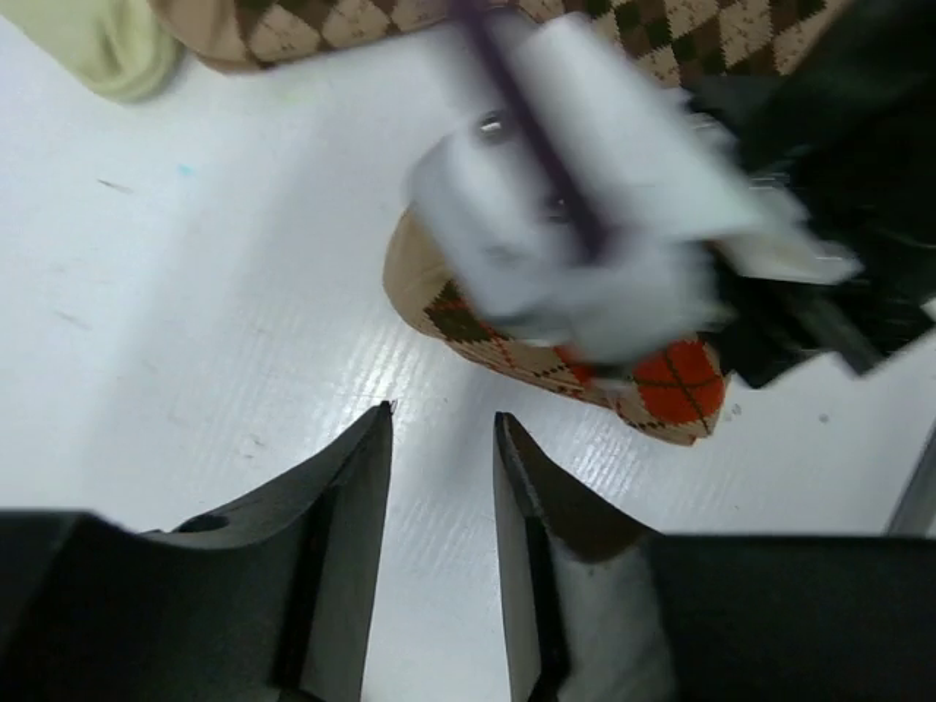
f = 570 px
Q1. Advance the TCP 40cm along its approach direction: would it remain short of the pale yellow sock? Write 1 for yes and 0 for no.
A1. 0

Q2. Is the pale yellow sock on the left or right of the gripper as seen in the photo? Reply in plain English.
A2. Should be left.

